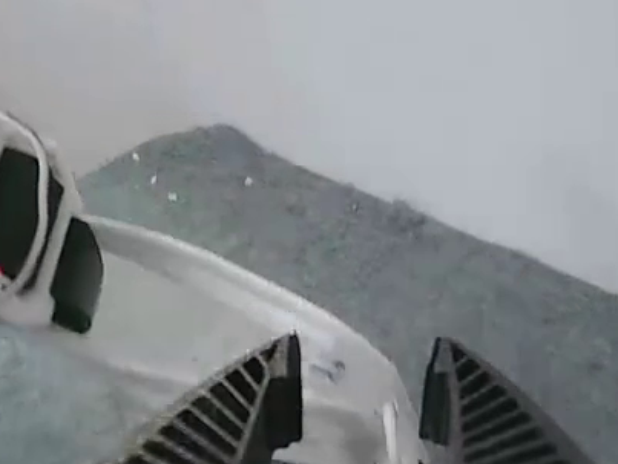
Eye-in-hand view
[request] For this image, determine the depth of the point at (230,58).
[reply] Roughly 659 millimetres.
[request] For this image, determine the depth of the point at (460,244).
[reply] Roughly 525 millimetres.
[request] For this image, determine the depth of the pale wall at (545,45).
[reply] Roughly 415 millimetres.
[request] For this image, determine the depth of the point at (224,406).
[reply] Roughly 109 millimetres.
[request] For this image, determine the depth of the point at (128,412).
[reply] Roughly 418 millimetres.
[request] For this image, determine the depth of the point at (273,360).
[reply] Roughly 122 millimetres.
